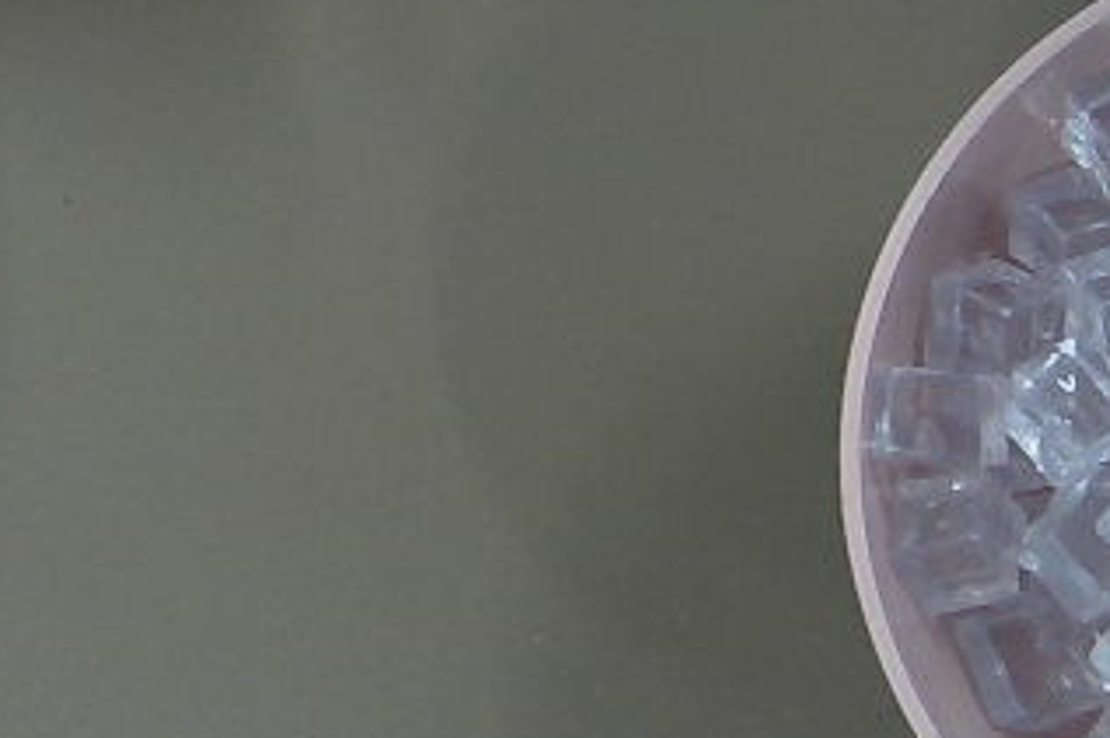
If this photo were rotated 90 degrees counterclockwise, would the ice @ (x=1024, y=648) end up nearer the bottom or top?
Top
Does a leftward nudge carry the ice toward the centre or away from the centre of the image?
Toward the centre
